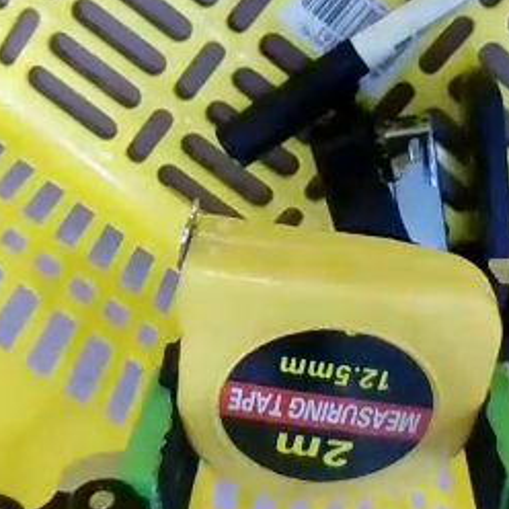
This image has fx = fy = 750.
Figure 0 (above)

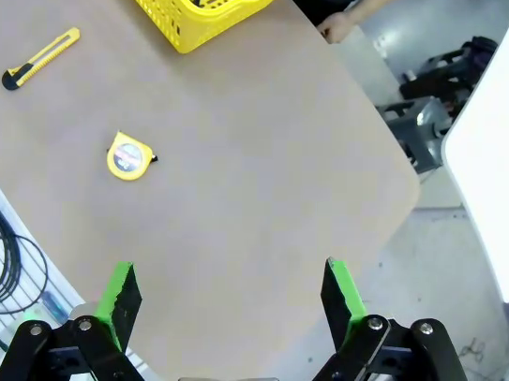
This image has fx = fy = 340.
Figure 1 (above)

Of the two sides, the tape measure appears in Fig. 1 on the left.
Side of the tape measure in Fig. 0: right.
